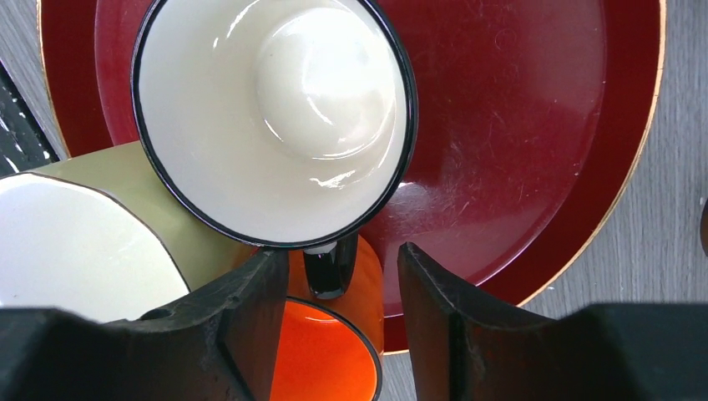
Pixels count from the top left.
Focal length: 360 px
Question: Which way is the red tray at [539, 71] from the gripper, left or right?
Answer: I'm going with right.

Question: Distance, please: fingertips to the orange cup.
Answer: roughly 0.10 metres

